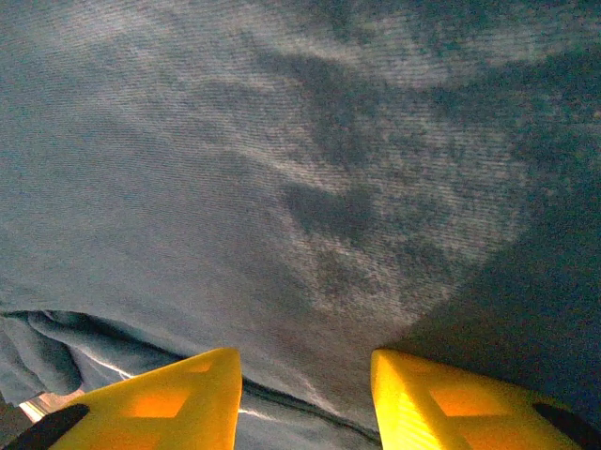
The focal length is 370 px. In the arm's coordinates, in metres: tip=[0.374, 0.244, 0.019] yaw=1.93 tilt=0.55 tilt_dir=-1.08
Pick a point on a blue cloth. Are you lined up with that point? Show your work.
Blue cloth: at (282, 141)
Where the gripper would land: (319, 348)
Gap right in the picture ≈ -0.008 m
Gap up in the picture ≈ 0.055 m
Picture right, in the arm's axes = (cos(yaw), sin(yaw)) = (cos(1.93), sin(1.93)) = (-0.352, 0.936)
Picture up, in the arm's axes = (-sin(yaw), cos(yaw)) = (-0.936, -0.352)
Move = gap right * picture right + gap up * picture up = -0.008 * (-0.352, 0.936) + 0.055 * (-0.936, -0.352) = (-0.049, -0.027) m
Target = tip + move = (0.374, 0.244) + (-0.049, -0.027) = (0.325, 0.217) m
Length of the move = sqrt((-0.049)^2 + (-0.027)^2) = 0.056 m
Lined up (within 0.02 m)? 0.056 >= 0.02, so no
